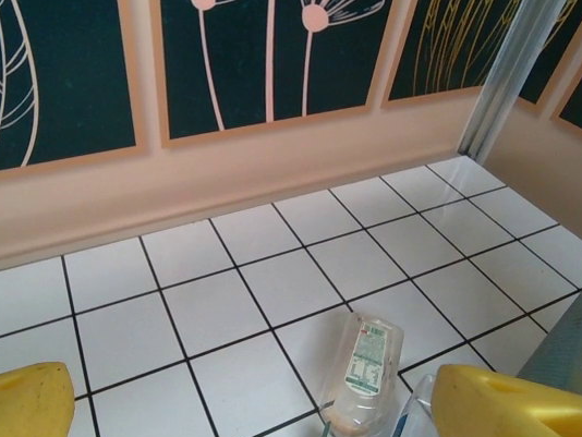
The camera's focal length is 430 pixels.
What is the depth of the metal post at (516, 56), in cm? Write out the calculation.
True size ≈ 5.8 cm
Edge pixels: (500, 48), (533, 65)
Size in pixels = √((533 - 500)² + (65 - 48)²) = 37 px
Depth = focal length × true size / size in pixels = 430 × 5.8 / 37 = 67.4 cm
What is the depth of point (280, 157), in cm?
65.3
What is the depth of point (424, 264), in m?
0.572
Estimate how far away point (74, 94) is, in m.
0.466
